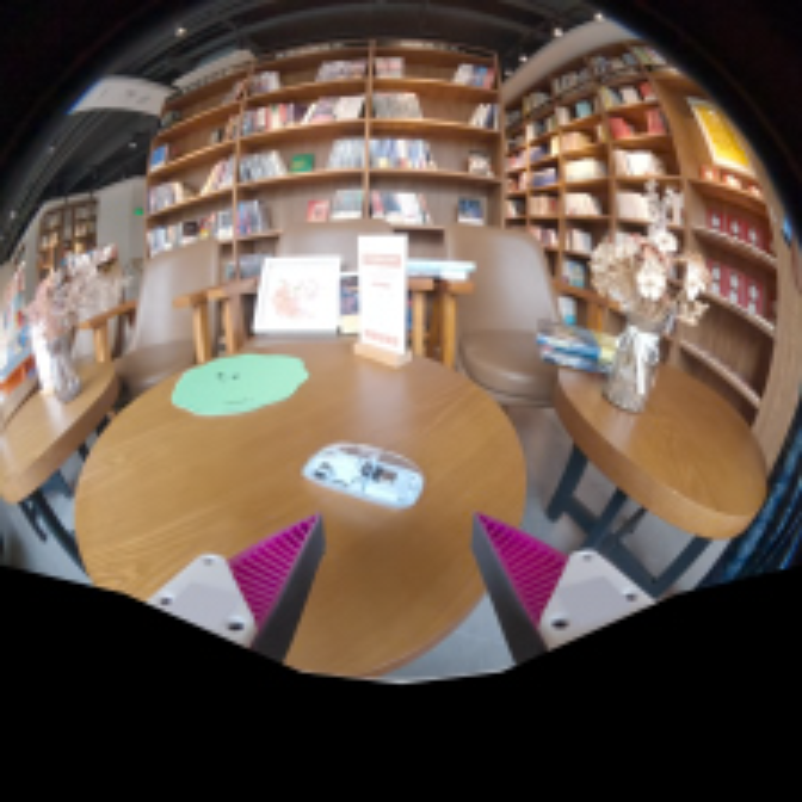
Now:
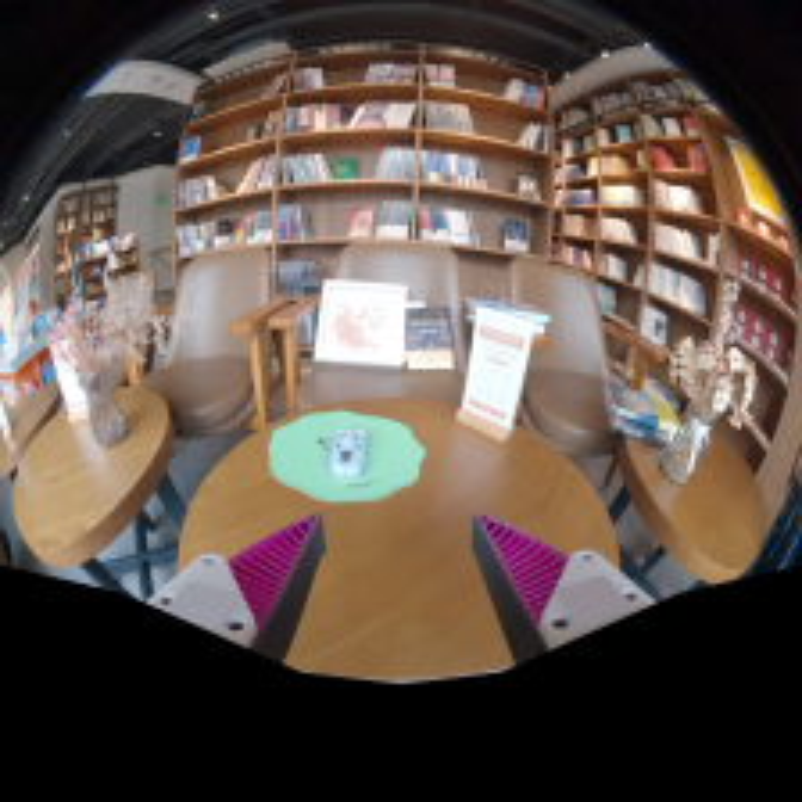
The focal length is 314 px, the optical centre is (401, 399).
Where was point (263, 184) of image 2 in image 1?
[224, 184]
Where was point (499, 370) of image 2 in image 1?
[384, 293]
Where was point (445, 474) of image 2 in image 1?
[321, 392]
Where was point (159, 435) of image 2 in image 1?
[102, 386]
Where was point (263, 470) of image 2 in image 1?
[165, 399]
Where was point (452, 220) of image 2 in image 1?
[403, 202]
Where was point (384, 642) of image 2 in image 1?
[199, 530]
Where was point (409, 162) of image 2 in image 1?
[360, 151]
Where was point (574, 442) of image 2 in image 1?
[512, 389]
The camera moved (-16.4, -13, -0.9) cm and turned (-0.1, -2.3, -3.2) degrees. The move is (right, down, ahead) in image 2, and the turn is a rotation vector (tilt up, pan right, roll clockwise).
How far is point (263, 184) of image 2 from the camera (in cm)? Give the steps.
In image 1: (224, 184)
Lens distortion: too large to triangulate
Depth by eye ≈ 151.4 cm
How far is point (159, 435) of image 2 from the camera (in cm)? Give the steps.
In image 1: (102, 386)
Lens distortion: too large to triangulate
Depth by eye ≈ 46.5 cm
